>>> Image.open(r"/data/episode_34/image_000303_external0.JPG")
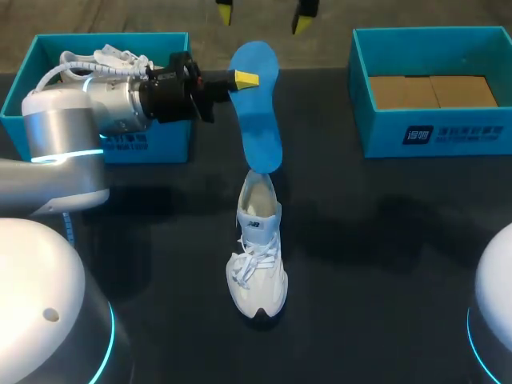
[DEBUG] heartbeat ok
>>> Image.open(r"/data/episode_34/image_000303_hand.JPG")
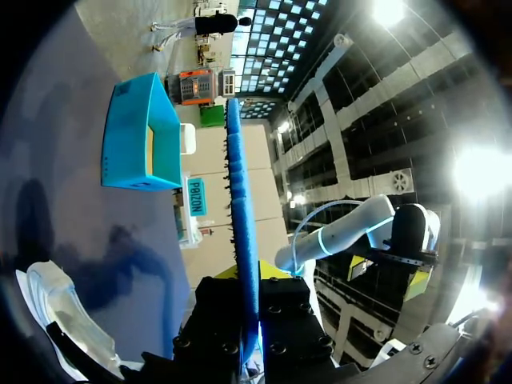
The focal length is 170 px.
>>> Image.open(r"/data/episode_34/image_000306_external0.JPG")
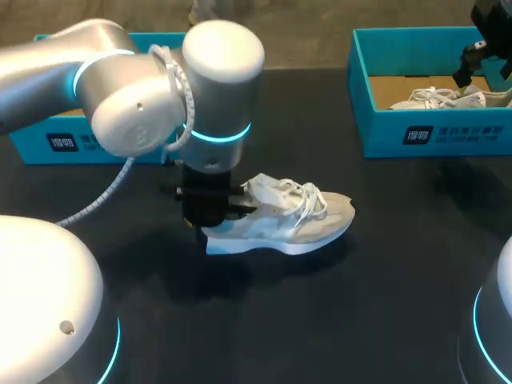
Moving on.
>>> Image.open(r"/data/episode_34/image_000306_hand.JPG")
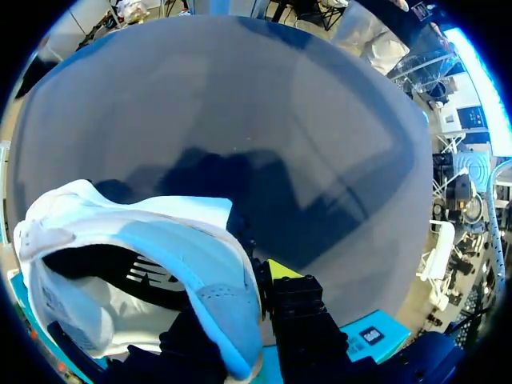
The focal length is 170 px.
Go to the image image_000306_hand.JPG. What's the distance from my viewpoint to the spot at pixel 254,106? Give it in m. approximately 0.21m
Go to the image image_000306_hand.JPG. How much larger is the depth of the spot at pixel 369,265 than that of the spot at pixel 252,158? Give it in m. approximately 0.06m
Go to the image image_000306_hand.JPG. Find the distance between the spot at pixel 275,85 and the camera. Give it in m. approximately 0.21m
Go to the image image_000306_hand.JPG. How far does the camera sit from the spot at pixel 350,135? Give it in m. approximately 0.24m
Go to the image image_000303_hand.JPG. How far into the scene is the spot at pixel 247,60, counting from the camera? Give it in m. approximately 5.25m
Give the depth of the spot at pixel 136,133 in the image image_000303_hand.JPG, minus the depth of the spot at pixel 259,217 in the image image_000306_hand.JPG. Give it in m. 0.09m
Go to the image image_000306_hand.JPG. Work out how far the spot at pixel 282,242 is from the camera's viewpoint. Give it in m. approximately 0.22m
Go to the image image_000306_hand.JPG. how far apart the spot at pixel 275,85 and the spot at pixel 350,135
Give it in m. approximately 0.15m
